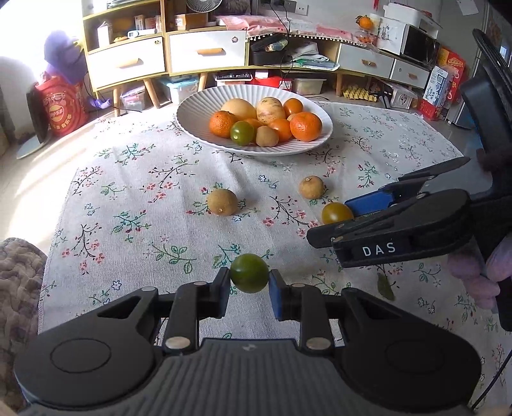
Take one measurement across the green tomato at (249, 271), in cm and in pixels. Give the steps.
Physical size ≈ 2.6 cm
Opposite edges: (249, 253), (249, 293)
Apparent size = 293 - 253 = 40 px
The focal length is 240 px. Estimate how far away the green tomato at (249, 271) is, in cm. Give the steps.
Distance = focal length · physical size / apparent size = 240 · 2.6 / 40 = 15.6 cm
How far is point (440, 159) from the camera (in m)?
0.341
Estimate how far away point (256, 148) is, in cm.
26.5
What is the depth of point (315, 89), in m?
1.228
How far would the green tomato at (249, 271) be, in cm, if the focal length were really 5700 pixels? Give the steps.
Distance = focal length · physical size / apparent size = 5700 · 2.6 / 40 = 370.5 cm
